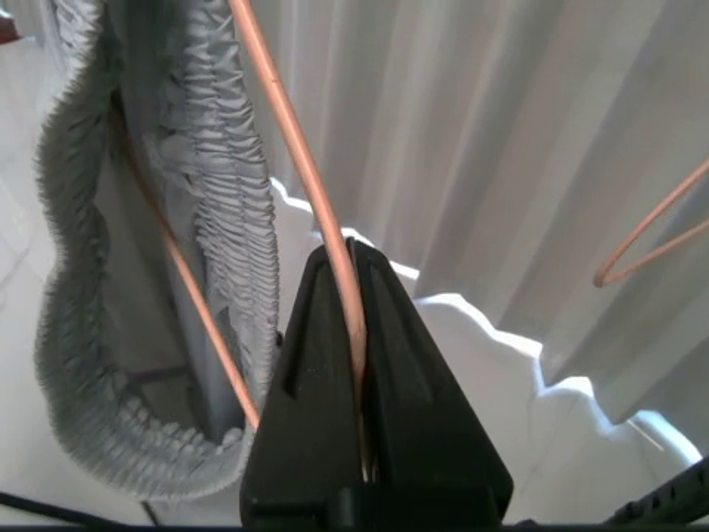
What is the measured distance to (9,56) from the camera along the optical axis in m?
2.255

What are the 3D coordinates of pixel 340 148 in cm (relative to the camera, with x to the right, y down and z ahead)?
(-4.7, -35.4, 143.7)

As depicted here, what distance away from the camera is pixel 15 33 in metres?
2.444

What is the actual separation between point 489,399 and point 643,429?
0.382 m

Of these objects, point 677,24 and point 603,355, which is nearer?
point 677,24

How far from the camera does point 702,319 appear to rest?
103.0cm

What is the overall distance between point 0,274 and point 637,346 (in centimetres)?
170.1

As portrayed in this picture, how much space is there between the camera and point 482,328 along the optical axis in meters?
1.439

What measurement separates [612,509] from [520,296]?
522 millimetres

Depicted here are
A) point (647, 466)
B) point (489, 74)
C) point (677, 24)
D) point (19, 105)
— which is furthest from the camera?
point (19, 105)

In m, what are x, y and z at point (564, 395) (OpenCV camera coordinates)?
(0.552, 0.343, 1.323)

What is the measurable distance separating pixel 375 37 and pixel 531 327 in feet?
2.849

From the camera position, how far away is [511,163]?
115.3 cm

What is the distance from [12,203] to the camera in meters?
1.515

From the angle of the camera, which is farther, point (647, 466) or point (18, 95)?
point (18, 95)

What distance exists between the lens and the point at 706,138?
2.959ft

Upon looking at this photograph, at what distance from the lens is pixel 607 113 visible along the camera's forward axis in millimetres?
976

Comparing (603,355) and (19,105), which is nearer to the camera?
(603,355)

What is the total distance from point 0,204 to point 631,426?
2.013 m

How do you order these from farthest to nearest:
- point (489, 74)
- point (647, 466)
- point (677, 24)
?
1. point (647, 466)
2. point (489, 74)
3. point (677, 24)

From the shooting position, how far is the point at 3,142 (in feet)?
5.742

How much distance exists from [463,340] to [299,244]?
1.962ft

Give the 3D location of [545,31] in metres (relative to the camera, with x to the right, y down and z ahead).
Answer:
(0.372, -0.461, 0.975)
